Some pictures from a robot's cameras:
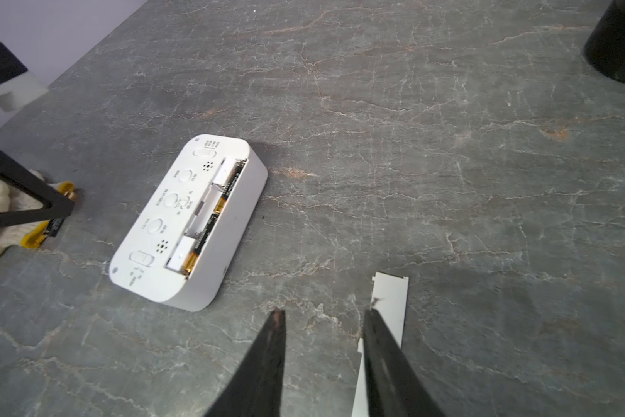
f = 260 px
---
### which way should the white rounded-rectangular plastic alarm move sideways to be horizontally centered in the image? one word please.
right

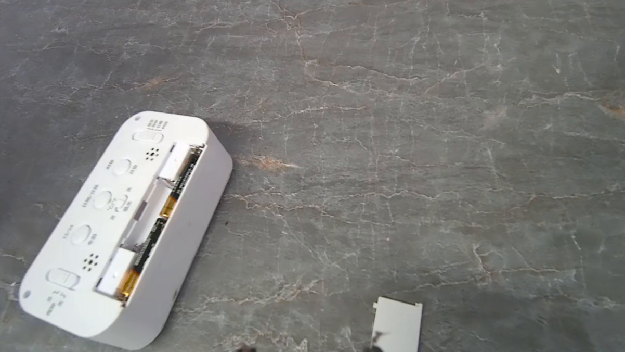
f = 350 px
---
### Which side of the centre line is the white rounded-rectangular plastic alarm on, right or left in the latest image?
left

